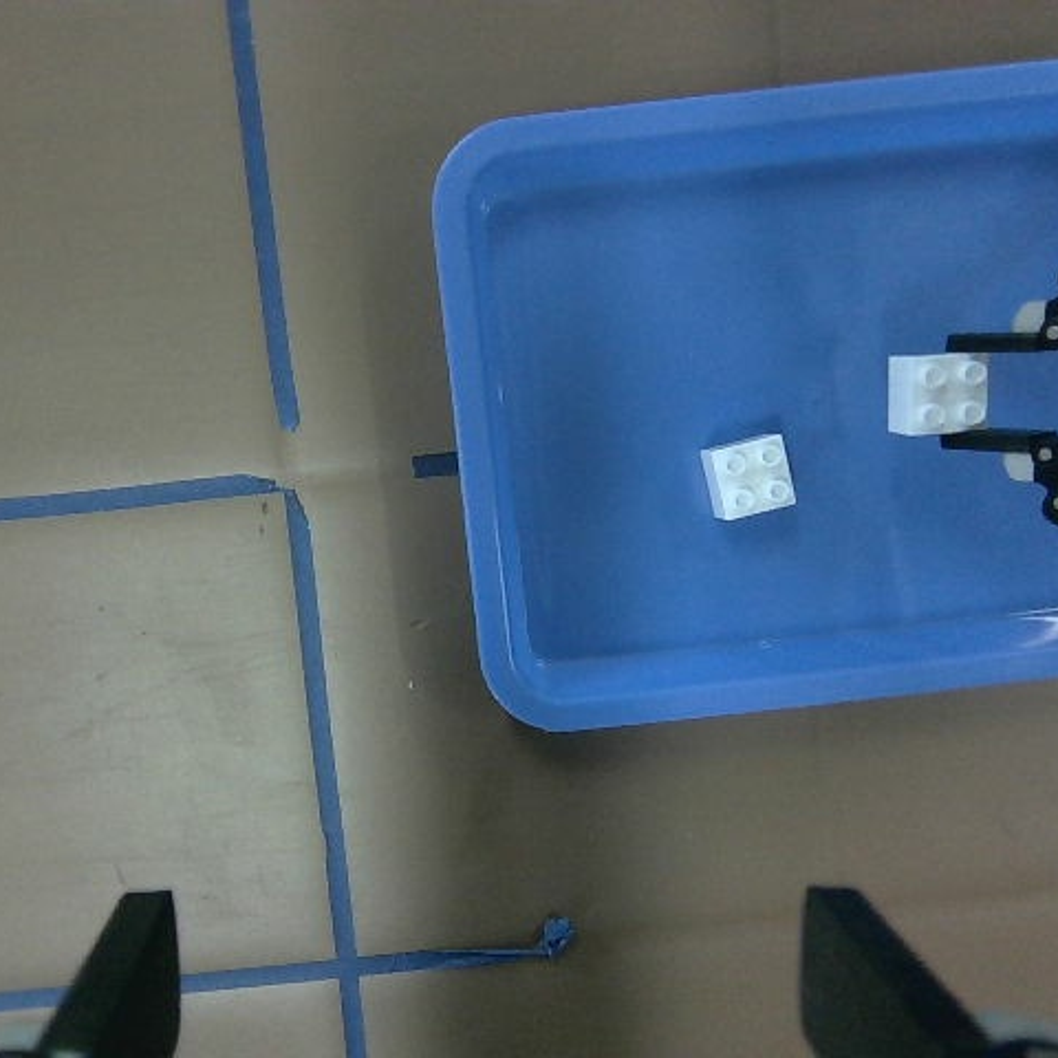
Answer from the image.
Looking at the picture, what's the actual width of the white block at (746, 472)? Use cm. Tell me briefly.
Roughly 4 centimeters.

